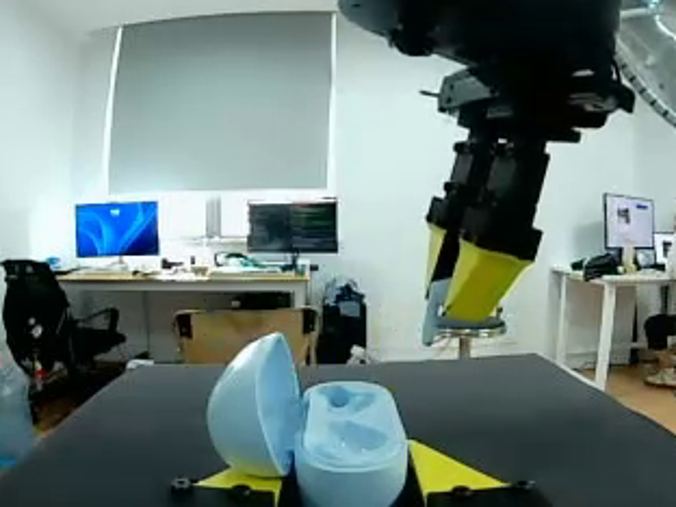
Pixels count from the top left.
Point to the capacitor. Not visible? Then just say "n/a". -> n/a
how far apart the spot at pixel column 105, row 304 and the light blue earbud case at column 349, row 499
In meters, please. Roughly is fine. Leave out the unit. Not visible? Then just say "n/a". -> 2.9
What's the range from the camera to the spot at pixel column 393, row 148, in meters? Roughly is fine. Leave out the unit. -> 2.8
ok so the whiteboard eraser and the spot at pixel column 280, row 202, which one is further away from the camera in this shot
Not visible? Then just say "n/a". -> n/a
